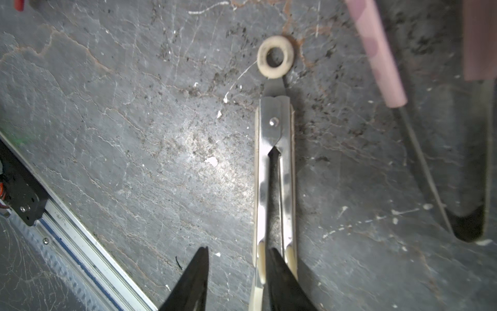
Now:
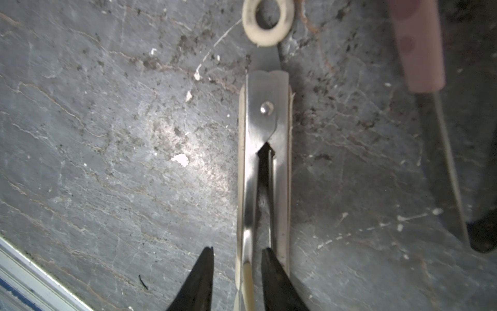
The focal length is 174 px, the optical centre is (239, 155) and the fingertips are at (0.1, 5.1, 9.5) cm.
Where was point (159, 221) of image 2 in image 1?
[193, 211]
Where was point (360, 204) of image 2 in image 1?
[357, 199]
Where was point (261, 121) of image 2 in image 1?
[270, 131]
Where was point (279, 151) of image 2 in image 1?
[284, 153]
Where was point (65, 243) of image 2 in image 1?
[123, 227]
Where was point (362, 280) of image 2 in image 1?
[366, 270]
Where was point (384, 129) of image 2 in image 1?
[371, 136]
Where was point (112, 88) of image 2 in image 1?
[167, 110]
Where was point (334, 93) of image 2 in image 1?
[328, 109]
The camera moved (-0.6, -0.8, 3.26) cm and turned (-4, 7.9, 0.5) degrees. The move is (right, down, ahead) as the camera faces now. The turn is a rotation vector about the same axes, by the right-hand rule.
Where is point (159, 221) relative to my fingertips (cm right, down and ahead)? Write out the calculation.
Same point in image 1: (193, 211)
Lens distortion: small
Corrected for the turn = (193, 211) rotated by (4, -7.9, -0.5) degrees = (168, 201)
Parallax in y = 201 − 221 = -20 px
Pixels from centre = 201 − 155 = 46 px
Depth = (focal length × move down − pixels from centre × move ahead) / parallax = (174 × (-0.8) − 46 × 3.26) / (-20) = (-139.2 − 149.96) / (-20) = -289.16 / (-20) = 14.5 cm
Right of the camera ≈ -6.6 cm
Down from the camera ≈ 5.1 cm
From the fingertips = (right, down, depth) − fingertips = (-6.6, 5.1, 14.5) − (0.1, 5.1, 9.5) = (-6.7, 0.0, 5.0) cm
If I closed now, would that point be between the fingertips? no
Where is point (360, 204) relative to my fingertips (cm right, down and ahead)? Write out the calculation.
Same point in image 1: (357, 199)
Lens distortion: small
Corrected for the turn = (357, 199) rotated by (4, -7.9, -0.5) degrees = (324, 183)
Parallax in x = 324 − 360 = -36 px
Pixels from centre = 324 − 239 = 85 px
Depth = (focal length × move right − pixels from centre × move ahead) / parallax = (174 × (-0.6) − 85 × 3.26) / (-36) = (-104.4 − 277.1) / (-36) = -381.5 / (-36) = 10.6 cm
Right of the camera ≈ 7.4 cm
Down from the camera ≈ 2.8 cm
From the fingertips = (right, down, depth) − fingertips = (7.4, 2.8, 10.6) − (0.1, 5.1, 9.5) = (7.3, -2.3, 1.1) cm
If I closed now, would that point be between the fingertips? no
